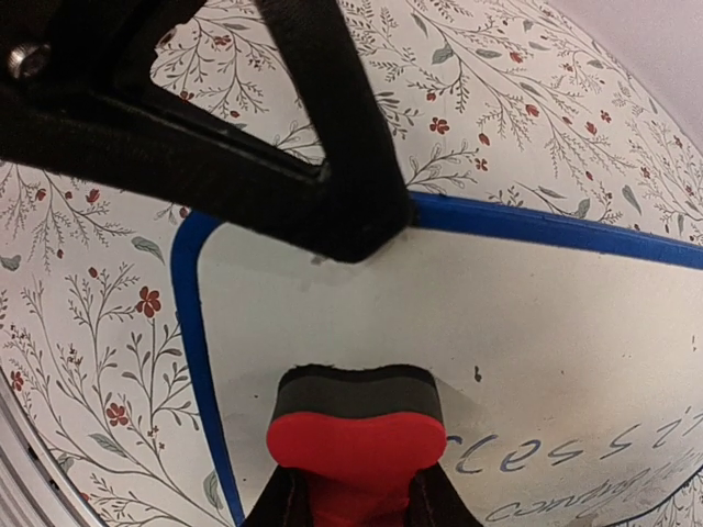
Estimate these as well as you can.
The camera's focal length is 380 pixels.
I need the depth offset of pixel [645, 219] relative to pixel [115, 492], please. Answer in a sentence.
=> I'd say 11.2 cm.
Identify whichever of pixel [438, 418] and pixel [130, 221] lies farther from the camera. Answer in a sentence.
=> It's pixel [130, 221].
I need to know: is pixel [428, 146] nearer the camera than pixel [291, 401] is?
=> nope
Please report the distance between the lens and pixel [560, 449]. Tell me briefly.
=> Maybe 11.1 cm.
what is distance between pixel [560, 449] and pixel [428, 146]
Answer in a sentence.
=> The distance is about 22.5 cm.
how far pixel [291, 401] from pixel [645, 219]
Answer in a sentence.
=> They're about 37.1 cm apart.
